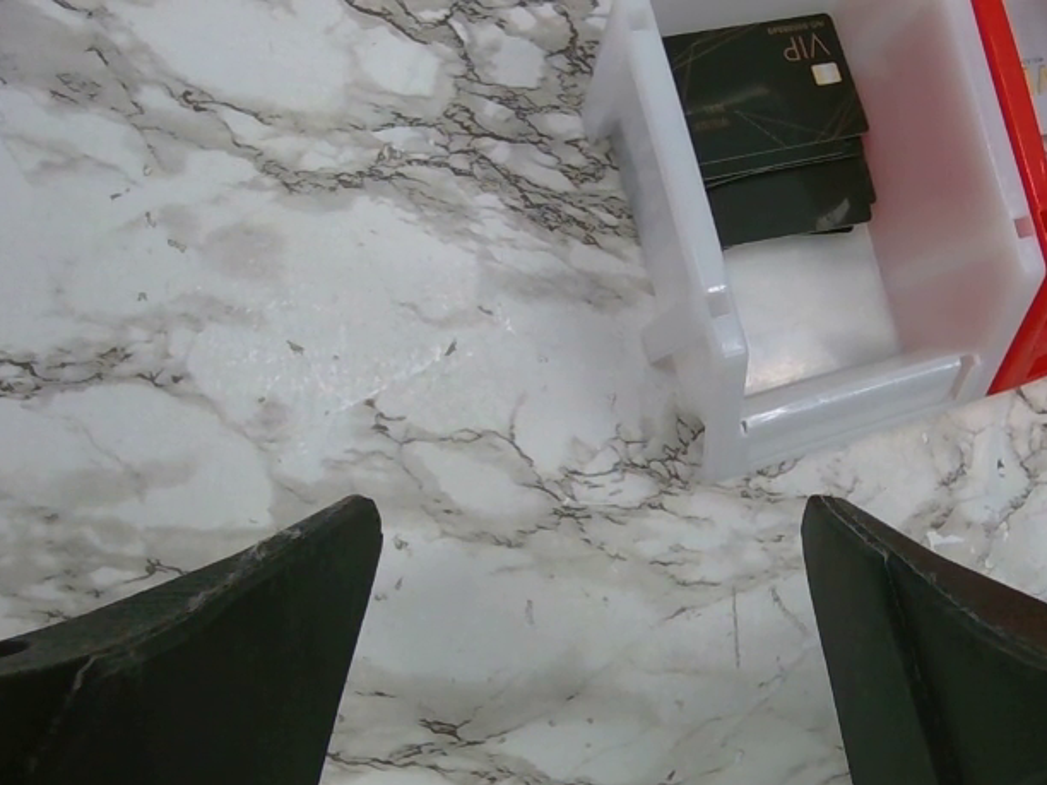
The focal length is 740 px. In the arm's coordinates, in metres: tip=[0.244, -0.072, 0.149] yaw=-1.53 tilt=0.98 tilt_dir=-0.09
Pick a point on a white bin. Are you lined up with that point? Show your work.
White bin: at (702, 327)
Going straight down, the gripper lands at: (535, 503)
Error right in the picture ≈ 0.043 m
Error up in the picture ≈ 0.053 m
Picture right, in the arm's axes = (cos(yaw), sin(yaw)) = (cos(-1.53), sin(-1.53)) = (0.041, -0.999)
Picture up, in the arm's axes = (-sin(yaw), cos(yaw)) = (0.999, 0.041)
Move = error right × picture right + error up × picture up = 0.043 × (0.041, -0.999) + 0.053 × (0.999, 0.041) = (0.055, -0.041) m
New position = tip + move = (0.244, -0.072) + (0.055, -0.041) = (0.299, -0.113) m
Length of the move = √(0.055² + (-0.041)²) = 0.069 m
Lined up (within 0.02 m)? 0.069 ≥ 0.02, so no
